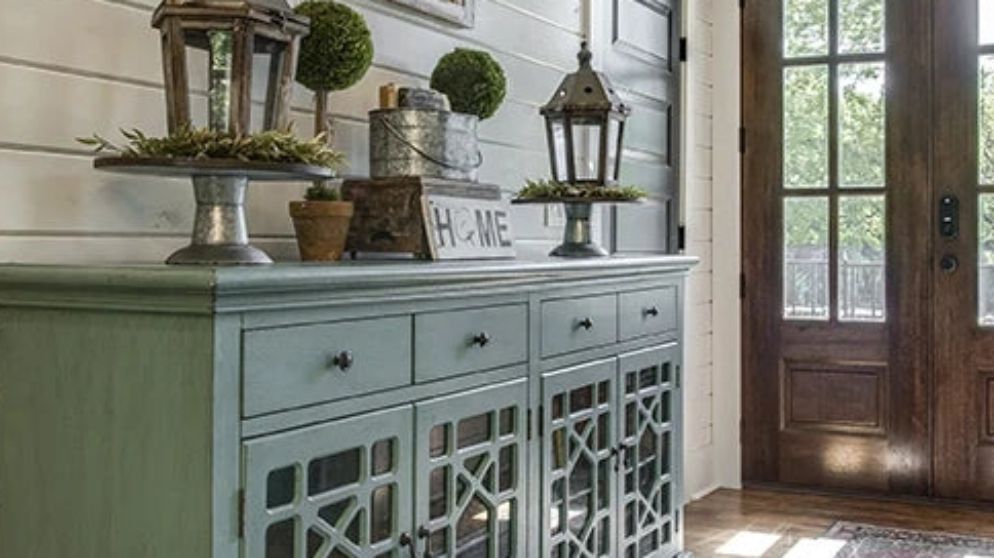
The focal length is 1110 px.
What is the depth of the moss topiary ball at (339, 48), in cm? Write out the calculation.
Edges: (327, 0), (327, 96)
Actual size ≈ 19.4 cm
Size in pixels = 96 - 0 = 96 px
Distance = focal length × actual size / size in pixels = 1110 × 19.4 / 96 = 224.3 cm
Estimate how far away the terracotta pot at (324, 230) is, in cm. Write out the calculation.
Edges: (320, 198), (320, 262)
Actual size ≈ 12.0 cm
Size in pixels = 262 - 198 = 64 px
Distance = focal length × actual size / size in pixels = 1110 × 12.0 / 64 = 208.1 cm
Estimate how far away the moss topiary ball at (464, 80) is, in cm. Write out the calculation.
Edges: (430, 84), (507, 84)
Actual size ≈ 19.2 cm
Size in pixels = 507 - 430 = 77 px
Distance = focal length × actual size / size in pixels = 1110 × 19.2 / 77 = 276.8 cm
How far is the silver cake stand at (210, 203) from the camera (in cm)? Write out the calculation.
Edges: (93, 167), (316, 181)
Actual size ≈ 35.9 cm
Size in pixels = √((316 - 93)² + (181 - 167)²) = 223 px
Distance = focal length × actual size / size in pixels = 1110 × 35.9 / 223 = 178.7 cm
